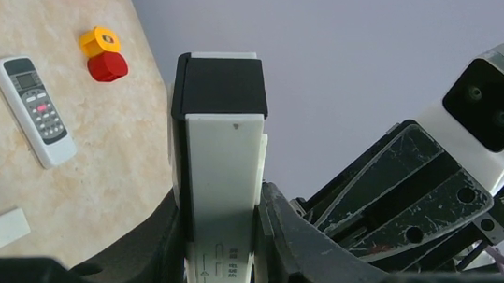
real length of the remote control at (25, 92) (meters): 0.132
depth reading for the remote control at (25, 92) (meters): 0.457
